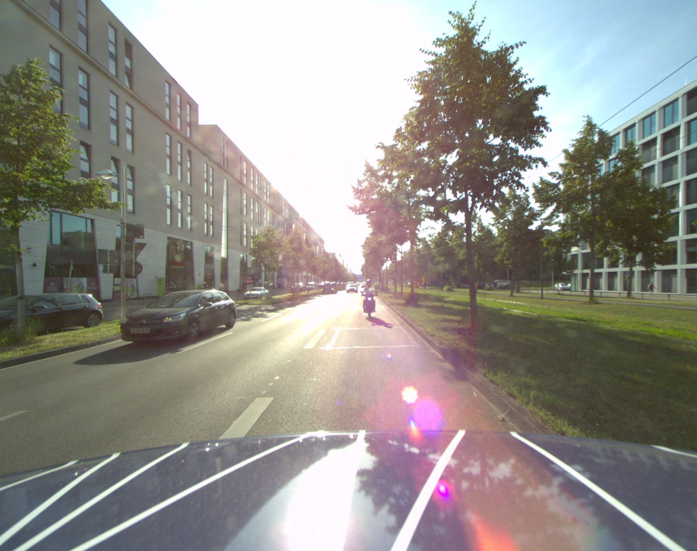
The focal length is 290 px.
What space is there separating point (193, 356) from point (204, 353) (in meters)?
0.34

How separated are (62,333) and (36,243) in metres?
14.1

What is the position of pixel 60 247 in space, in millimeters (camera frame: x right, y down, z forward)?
(-20885, -1972, 22619)

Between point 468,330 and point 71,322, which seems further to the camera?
point 71,322

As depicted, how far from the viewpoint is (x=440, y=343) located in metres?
6.93

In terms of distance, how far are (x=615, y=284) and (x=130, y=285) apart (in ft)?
203

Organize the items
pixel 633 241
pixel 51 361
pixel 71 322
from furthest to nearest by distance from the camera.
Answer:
pixel 633 241
pixel 71 322
pixel 51 361

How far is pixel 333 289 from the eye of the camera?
46.7 metres

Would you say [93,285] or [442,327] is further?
[93,285]

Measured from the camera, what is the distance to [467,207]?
7.20 meters

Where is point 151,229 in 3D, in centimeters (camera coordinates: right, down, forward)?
(-2018, -475, 3161)

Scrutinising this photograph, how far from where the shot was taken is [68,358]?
25.3 feet

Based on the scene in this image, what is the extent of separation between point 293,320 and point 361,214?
757cm

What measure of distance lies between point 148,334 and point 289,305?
15747 millimetres

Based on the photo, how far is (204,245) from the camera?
4164 centimetres

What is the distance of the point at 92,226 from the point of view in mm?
25204

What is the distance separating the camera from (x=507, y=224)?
26720 millimetres

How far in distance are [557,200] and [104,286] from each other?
35.2 meters

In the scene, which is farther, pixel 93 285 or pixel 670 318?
pixel 93 285

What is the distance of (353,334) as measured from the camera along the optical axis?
9.52 meters

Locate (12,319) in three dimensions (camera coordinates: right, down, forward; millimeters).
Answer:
(-8738, 1154, 8115)

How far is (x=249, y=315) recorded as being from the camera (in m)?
16.9

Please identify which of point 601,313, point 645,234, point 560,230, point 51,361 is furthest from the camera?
point 645,234
